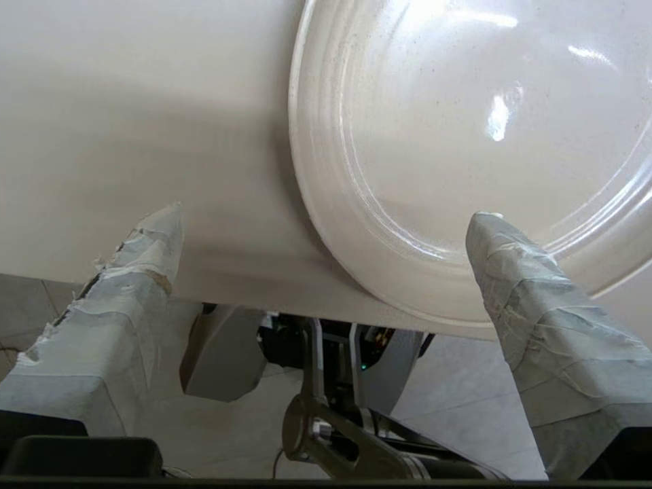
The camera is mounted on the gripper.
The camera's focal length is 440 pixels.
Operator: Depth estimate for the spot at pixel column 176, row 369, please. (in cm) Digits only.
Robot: 132.5
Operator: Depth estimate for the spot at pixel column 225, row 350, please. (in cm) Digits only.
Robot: 102.8
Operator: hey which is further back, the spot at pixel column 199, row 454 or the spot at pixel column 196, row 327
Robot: spot at pixel column 199, row 454
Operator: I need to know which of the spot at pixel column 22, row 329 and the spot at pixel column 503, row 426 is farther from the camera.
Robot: spot at pixel column 503, row 426
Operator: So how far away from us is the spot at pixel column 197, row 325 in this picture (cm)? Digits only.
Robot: 105.7
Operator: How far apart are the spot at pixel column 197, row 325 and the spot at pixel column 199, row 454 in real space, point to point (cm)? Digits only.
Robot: 74.5
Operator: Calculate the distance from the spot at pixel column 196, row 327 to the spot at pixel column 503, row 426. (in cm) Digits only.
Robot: 126.1
